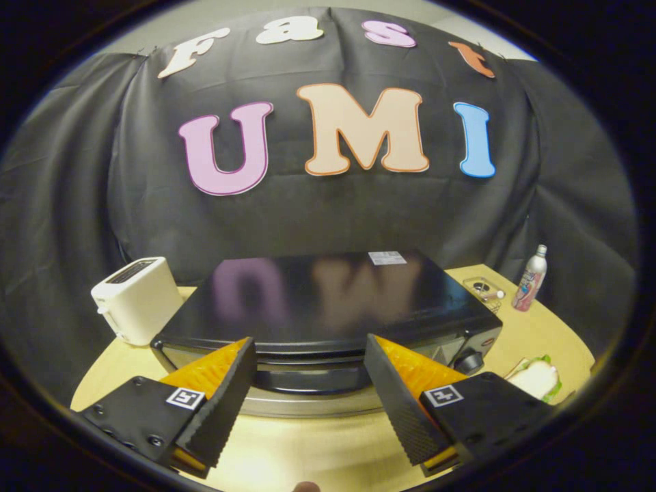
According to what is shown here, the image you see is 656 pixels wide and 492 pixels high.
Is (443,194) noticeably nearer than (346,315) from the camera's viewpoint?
No

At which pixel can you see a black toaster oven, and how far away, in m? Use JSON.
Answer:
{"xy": [325, 300], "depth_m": 0.213}

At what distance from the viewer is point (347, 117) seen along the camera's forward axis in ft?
1.687

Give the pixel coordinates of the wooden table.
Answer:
(298, 451)

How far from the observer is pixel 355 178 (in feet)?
1.934

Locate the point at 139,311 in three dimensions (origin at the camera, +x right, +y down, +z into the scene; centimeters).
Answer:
(-37.6, 14.7, 30.8)

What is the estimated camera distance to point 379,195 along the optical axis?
0.615 m

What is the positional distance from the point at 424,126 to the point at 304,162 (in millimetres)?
390

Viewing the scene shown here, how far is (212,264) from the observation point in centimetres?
64.5

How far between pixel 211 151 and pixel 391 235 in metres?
0.602

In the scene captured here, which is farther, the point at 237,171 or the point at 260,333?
the point at 237,171

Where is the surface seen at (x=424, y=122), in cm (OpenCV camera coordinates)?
(29.5, -43.1, 53.5)

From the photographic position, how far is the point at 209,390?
66mm

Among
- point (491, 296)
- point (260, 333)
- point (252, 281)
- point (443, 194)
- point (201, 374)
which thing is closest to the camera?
point (201, 374)

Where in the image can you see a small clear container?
[484,290]

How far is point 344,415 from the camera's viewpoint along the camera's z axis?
0.206m

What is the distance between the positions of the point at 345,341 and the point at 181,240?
0.668m

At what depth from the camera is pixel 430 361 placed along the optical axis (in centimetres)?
9.6

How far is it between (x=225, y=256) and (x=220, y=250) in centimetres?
2.8

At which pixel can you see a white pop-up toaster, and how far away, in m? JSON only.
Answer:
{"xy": [135, 298], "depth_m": 0.306}

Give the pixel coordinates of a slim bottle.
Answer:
(530, 278)

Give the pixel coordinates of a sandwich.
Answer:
[535, 378]

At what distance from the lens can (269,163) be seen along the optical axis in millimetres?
550
